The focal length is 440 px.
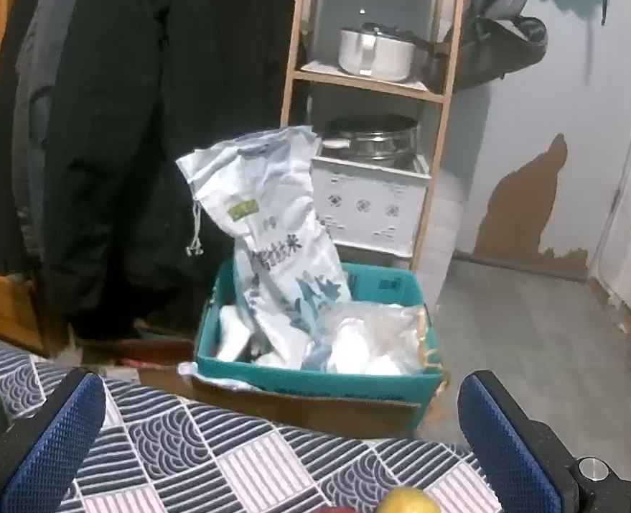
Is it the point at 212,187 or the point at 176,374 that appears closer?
the point at 212,187

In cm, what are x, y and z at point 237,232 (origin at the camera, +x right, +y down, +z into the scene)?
(-10.5, -3.3, 59.8)

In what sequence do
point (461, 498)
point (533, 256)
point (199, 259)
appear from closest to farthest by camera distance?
point (461, 498)
point (199, 259)
point (533, 256)

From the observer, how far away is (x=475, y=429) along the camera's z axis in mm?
103

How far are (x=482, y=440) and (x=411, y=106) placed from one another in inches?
39.81

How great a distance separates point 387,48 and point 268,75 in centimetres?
23.2

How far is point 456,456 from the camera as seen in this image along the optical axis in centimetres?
44.0

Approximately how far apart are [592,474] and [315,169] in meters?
0.738

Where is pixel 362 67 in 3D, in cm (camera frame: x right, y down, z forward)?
(9.0, -34.7, 76.3)

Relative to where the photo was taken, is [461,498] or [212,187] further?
[212,187]

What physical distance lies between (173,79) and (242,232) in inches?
10.02

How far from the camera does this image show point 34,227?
643 millimetres

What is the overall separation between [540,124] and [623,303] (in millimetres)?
796

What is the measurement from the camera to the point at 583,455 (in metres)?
0.891

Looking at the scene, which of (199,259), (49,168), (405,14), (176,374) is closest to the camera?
(49,168)

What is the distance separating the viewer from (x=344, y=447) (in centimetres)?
43.7

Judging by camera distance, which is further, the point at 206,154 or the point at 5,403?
the point at 206,154

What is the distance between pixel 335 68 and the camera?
0.819 meters

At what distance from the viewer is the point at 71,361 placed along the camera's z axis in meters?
0.938

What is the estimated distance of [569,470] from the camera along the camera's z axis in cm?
7.0

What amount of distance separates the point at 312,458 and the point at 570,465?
396mm

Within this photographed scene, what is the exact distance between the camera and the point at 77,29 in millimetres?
516

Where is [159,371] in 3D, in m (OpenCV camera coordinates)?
(-0.297, 0.223, 0.797)
